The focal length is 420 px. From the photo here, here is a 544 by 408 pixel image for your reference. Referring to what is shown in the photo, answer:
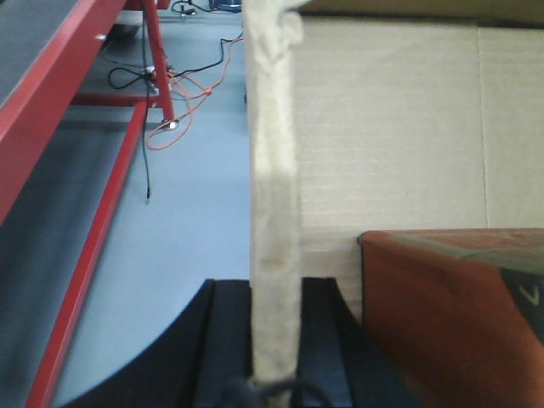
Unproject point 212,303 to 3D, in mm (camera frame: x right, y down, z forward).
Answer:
(-12, 28, 101)

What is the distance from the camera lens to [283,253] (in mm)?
86

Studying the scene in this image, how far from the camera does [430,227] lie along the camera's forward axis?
0.890 feet

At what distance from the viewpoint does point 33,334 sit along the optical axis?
4.221 ft

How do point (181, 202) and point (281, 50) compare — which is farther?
point (181, 202)

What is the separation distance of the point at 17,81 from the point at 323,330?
2.663 ft

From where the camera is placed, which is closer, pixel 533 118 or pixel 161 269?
pixel 533 118

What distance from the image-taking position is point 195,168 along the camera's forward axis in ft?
5.56

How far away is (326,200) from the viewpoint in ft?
0.87

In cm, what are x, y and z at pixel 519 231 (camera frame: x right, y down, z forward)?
(15.7, 2.8, 25.6)

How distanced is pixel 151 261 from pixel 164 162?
431 mm

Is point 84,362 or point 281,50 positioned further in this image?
point 84,362

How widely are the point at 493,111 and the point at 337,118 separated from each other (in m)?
0.11

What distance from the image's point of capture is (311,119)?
26.9cm

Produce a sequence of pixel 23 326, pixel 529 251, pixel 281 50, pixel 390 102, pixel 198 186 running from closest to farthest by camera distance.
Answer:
pixel 281 50, pixel 529 251, pixel 390 102, pixel 23 326, pixel 198 186

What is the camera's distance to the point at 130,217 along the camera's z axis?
157.6 cm

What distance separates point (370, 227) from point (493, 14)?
0.17 metres

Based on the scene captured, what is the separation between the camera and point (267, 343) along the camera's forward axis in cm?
8.4

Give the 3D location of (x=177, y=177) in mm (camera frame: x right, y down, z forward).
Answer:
(-337, -33, 1664)

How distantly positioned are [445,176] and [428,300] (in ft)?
0.35

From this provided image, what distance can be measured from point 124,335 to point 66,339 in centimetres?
18.3

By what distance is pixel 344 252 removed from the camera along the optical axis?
26.5cm

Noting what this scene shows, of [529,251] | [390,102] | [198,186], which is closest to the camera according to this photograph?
[529,251]
